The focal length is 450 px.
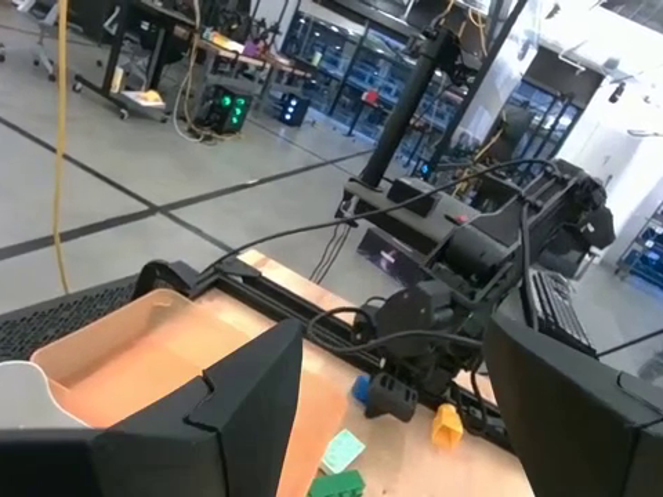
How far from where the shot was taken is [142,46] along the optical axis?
400.6 centimetres

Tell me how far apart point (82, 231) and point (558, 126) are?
4.609 m

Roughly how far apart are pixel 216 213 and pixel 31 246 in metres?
1.187

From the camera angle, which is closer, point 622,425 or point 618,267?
point 622,425

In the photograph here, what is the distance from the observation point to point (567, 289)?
1236mm

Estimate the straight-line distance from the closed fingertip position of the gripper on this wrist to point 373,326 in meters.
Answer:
0.419

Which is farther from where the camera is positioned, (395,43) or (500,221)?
(395,43)

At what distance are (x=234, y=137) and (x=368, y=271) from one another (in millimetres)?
2367

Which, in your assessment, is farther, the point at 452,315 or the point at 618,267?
the point at 618,267

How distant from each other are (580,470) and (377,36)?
18.568ft

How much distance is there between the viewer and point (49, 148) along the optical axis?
2800 mm

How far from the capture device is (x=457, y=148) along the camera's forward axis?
1001 mm

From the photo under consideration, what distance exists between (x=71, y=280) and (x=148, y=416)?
81.54 inches

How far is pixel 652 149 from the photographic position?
4.482 meters

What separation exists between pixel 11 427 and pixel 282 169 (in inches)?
167.98

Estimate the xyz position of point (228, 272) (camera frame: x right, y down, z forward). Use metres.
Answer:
(-0.161, 0.038, 0.712)

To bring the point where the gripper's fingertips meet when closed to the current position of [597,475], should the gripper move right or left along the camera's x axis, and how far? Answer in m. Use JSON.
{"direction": "right", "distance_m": 0.024}

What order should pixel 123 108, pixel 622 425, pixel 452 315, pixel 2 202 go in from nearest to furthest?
1. pixel 622 425
2. pixel 452 315
3. pixel 2 202
4. pixel 123 108

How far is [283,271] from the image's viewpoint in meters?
0.835

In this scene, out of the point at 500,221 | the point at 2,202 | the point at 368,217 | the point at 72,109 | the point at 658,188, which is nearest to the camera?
the point at 500,221

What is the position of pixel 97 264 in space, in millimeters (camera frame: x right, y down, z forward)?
(-1037, 71, 2018)

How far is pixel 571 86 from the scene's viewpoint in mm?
4578

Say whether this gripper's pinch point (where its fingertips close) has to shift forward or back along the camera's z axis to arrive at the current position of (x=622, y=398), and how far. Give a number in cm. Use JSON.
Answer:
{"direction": "back", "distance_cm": 4.7}

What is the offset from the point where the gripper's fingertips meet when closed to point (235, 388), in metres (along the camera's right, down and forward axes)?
(-0.029, 0.002, -0.039)

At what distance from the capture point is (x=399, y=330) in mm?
459

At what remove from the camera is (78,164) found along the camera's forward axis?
2779mm

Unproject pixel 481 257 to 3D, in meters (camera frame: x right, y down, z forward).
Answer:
(0.161, 0.010, 0.474)
